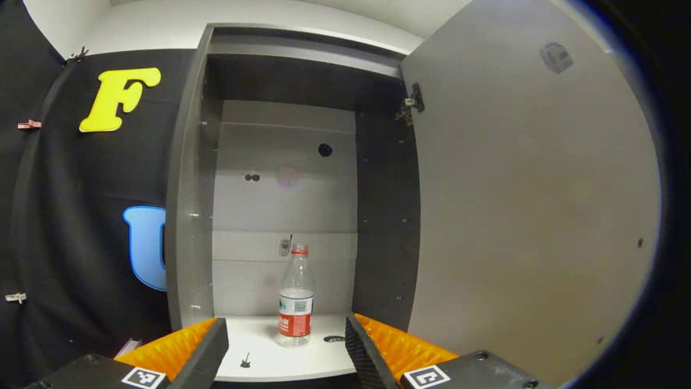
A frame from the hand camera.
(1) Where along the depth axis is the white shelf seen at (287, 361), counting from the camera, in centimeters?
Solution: about 33.3 cm
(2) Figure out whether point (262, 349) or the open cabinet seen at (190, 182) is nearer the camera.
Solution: the open cabinet seen at (190, 182)
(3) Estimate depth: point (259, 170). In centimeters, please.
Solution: about 56.6 cm
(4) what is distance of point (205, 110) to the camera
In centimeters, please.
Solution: about 35.0 cm
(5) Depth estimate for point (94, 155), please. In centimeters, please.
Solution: about 49.7 cm
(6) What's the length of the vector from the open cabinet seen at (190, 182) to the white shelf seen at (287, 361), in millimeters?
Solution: about 372 mm
